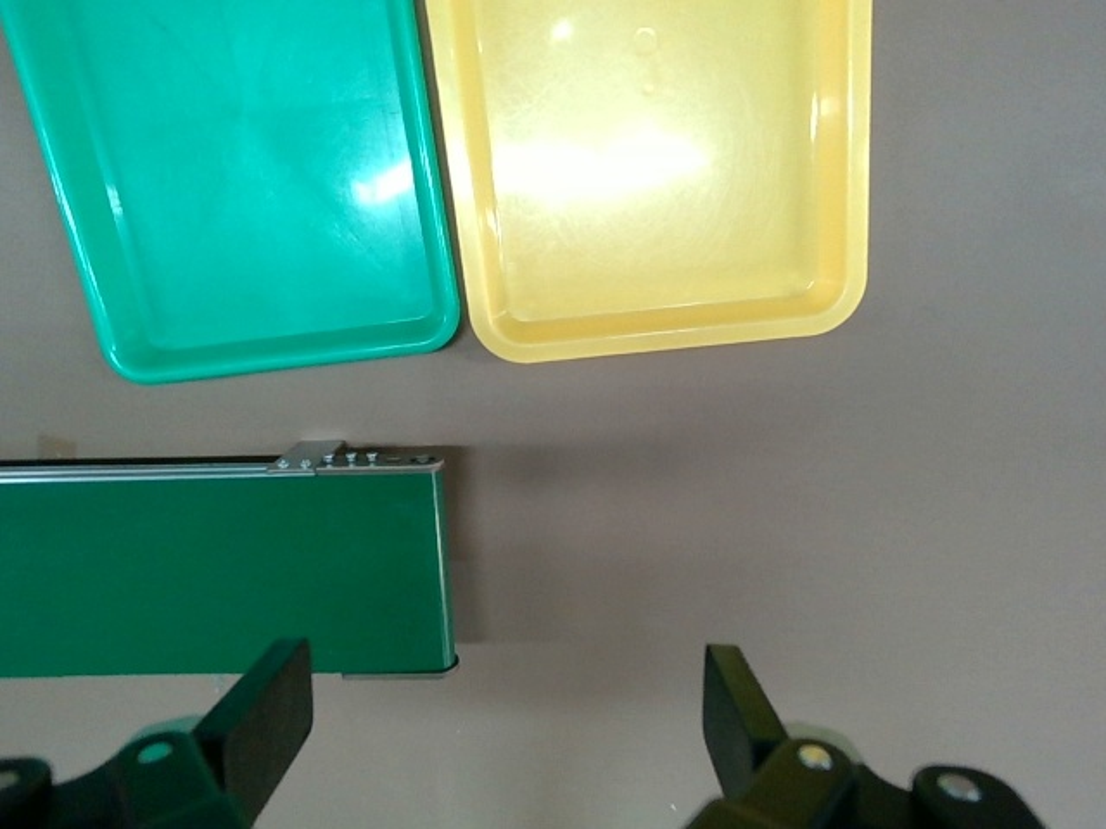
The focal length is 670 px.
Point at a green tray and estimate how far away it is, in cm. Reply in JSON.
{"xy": [239, 147], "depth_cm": 44.7}
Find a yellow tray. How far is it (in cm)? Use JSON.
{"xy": [659, 159], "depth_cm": 44.6}
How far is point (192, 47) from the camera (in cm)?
43.1
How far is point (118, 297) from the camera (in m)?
0.46
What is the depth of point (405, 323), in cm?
47.4
